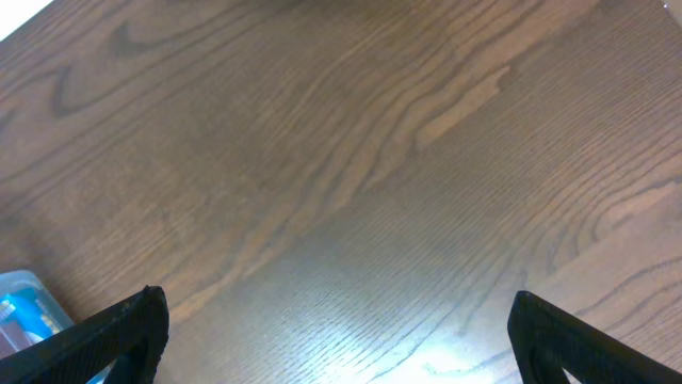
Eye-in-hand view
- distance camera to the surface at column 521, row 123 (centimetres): 34.8
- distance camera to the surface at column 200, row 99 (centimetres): 35.6
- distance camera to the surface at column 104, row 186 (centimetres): 36.1
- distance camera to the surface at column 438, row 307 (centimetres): 35.6
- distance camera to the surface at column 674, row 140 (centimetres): 34.5
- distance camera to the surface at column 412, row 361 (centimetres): 35.8
